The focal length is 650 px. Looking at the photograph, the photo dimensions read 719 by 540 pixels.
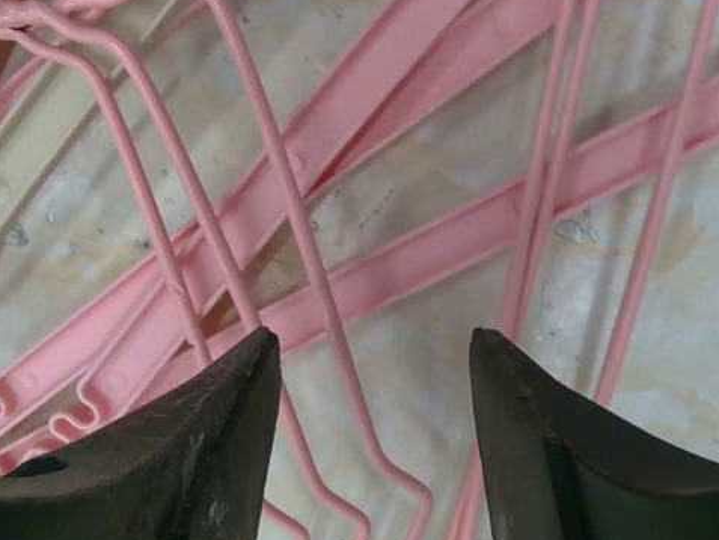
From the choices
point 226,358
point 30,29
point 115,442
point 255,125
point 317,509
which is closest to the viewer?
point 115,442

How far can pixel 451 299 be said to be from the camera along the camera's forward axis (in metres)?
0.190

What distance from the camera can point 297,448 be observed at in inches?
7.93

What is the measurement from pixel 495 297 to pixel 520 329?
0.012 meters

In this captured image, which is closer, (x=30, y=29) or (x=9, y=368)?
(x=30, y=29)

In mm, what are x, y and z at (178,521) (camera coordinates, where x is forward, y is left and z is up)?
(78, 21, -29)

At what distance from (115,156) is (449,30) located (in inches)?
4.19

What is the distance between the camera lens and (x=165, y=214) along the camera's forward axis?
0.661ft

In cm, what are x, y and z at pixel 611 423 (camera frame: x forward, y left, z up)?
(9.1, -3.6, -2.2)

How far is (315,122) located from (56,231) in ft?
0.313

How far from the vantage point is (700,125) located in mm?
162

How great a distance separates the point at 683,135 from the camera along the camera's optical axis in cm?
16.1

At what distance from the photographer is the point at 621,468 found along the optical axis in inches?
2.80

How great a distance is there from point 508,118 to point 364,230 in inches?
2.04

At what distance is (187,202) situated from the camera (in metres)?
0.199

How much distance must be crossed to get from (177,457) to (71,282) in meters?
0.147

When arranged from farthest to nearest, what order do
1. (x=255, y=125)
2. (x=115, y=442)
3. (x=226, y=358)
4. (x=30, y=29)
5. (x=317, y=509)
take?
(x=317, y=509)
(x=255, y=125)
(x=30, y=29)
(x=226, y=358)
(x=115, y=442)

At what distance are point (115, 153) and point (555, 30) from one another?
0.130 m

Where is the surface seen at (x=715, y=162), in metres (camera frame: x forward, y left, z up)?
(0.171, -0.097, 0.029)

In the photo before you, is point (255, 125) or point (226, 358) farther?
point (255, 125)

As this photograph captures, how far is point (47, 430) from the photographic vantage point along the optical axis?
0.203 metres

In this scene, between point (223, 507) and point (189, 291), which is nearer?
point (223, 507)

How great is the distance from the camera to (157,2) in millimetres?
164
